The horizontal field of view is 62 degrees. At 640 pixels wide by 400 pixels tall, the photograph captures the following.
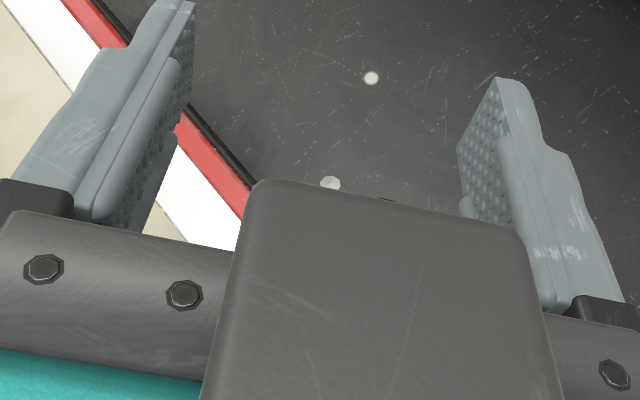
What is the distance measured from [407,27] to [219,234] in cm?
25.5

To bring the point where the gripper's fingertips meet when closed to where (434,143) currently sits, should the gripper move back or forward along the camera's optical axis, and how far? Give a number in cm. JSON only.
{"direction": "forward", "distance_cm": 27.5}

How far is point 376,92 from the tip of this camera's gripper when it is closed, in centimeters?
30.0

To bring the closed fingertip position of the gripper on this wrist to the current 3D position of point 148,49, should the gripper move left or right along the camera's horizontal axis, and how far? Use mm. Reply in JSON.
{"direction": "left", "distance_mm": 44}

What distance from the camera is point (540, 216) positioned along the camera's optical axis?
0.11 meters

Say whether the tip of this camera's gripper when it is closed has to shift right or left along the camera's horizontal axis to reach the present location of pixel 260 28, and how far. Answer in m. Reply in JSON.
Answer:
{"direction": "left", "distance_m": 0.058}

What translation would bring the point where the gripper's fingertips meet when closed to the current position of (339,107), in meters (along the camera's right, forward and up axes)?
(0.011, 0.293, 0.044)

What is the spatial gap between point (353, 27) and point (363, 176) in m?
0.14

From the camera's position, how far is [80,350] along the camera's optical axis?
6.1 centimetres

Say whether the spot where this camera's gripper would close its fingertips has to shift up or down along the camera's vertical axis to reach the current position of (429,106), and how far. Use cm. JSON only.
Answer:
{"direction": "up", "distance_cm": 4.3}

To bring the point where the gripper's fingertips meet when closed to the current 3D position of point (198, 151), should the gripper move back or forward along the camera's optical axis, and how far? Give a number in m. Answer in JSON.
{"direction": "forward", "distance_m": 0.180}

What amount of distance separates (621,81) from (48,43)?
0.43 meters

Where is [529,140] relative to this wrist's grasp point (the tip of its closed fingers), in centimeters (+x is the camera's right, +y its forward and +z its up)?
(4.5, -2.6, -2.0)

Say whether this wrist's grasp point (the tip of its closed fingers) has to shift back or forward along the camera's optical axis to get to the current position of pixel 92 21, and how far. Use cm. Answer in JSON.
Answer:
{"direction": "forward", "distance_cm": 21.2}

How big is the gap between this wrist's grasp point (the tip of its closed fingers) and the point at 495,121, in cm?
4.5

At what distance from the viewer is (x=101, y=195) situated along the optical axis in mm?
90

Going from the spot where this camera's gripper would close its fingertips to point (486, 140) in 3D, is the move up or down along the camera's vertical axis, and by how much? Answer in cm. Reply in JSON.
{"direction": "down", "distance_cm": 1.8}

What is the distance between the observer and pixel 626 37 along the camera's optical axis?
43.0 centimetres

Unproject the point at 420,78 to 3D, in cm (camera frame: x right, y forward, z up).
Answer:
(8.4, 44.4, 10.1)

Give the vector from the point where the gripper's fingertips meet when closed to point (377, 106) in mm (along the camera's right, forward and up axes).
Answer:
(43, 289, 44)
